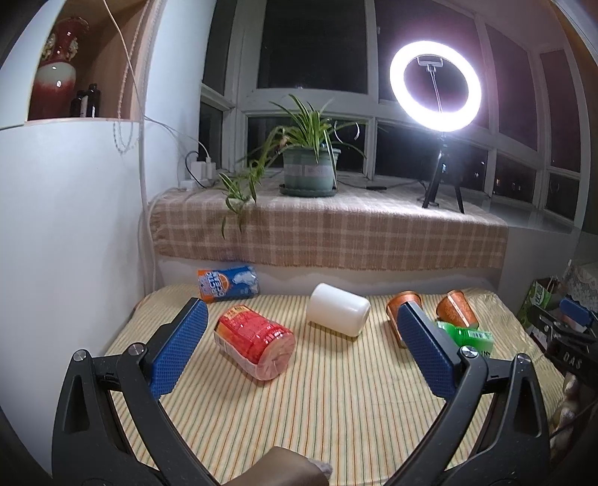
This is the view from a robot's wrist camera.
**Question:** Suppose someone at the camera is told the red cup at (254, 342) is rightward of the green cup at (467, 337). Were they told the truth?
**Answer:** No

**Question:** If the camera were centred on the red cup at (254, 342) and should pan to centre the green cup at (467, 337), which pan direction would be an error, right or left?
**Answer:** Left

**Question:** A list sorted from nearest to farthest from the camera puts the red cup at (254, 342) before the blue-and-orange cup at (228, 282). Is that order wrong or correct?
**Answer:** Correct

